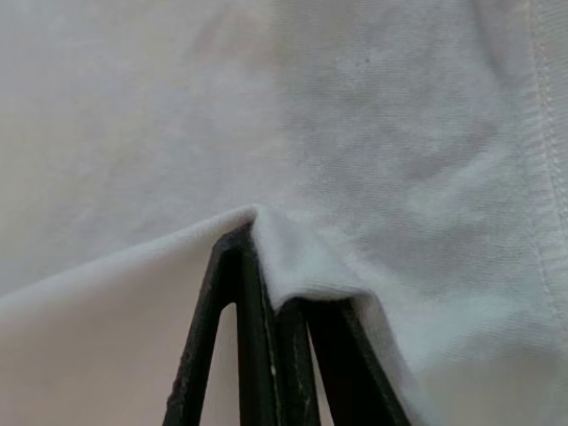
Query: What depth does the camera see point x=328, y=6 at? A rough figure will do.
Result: Around 18 centimetres.
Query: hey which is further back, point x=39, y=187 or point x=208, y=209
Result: Point x=39, y=187.
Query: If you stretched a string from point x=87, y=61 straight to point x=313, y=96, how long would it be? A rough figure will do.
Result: Around 9 centimetres.
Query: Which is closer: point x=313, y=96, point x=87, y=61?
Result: Point x=313, y=96.
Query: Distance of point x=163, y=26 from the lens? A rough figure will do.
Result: Around 21 centimetres.
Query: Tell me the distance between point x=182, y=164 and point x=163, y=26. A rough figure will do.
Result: Around 4 centimetres.
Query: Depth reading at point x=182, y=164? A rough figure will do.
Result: Around 20 centimetres.
